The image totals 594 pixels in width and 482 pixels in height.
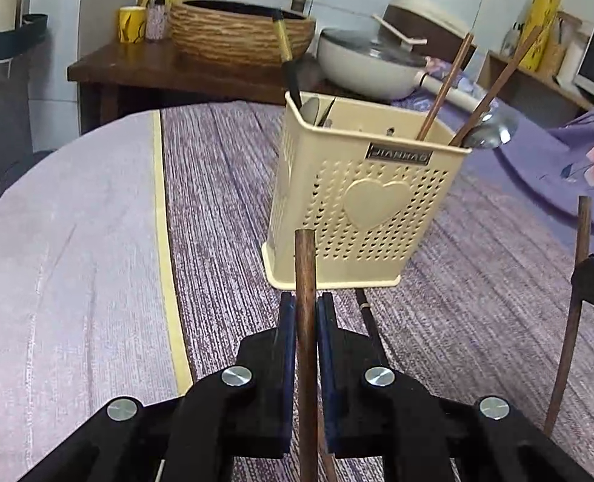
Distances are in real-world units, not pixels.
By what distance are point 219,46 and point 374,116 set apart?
595mm

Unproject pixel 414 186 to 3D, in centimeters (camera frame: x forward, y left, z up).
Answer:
(27.6, -9.1, 4.1)

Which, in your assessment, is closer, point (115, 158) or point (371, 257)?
point (371, 257)

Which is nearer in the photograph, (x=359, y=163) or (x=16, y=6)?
(x=359, y=163)

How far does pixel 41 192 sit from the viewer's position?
13.55 inches

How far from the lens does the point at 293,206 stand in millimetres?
272

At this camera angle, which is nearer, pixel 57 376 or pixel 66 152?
pixel 57 376

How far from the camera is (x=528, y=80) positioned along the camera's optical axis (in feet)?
3.508

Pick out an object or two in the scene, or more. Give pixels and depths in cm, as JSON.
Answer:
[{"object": "pot", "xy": [371, 62], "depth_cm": 75.7}, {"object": "woven basket", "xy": [238, 32], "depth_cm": 71.0}, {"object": "round table", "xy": [62, 271], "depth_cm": 28.0}, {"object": "cream perforated utensil holder", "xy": [353, 204], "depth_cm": 27.8}, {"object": "brown chopstick", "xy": [305, 265], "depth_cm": 12.1}]

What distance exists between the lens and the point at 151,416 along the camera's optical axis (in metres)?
0.072

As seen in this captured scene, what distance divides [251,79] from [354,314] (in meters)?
0.656

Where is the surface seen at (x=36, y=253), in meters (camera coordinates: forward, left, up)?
(0.284, 0.240, -0.017)

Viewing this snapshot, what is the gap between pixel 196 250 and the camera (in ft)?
1.112

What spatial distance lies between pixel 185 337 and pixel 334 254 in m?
0.140

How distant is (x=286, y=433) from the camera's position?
0.232 feet

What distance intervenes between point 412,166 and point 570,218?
25.42 inches

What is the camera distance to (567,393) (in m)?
0.275

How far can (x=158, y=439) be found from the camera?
0.224 feet
